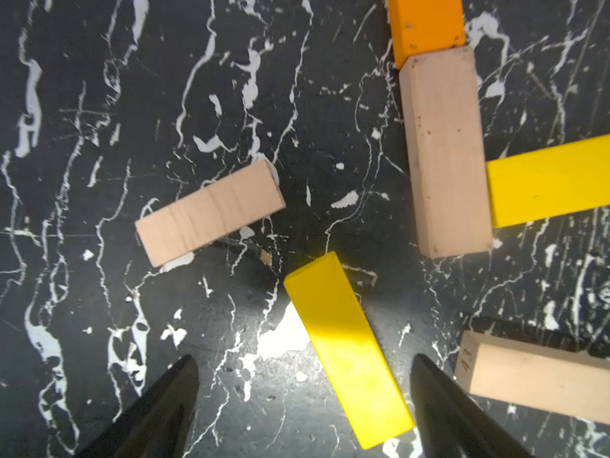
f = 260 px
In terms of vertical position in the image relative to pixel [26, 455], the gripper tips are further up.
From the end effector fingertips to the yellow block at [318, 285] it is 3.5cm.
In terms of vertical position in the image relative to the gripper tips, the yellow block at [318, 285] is further up.
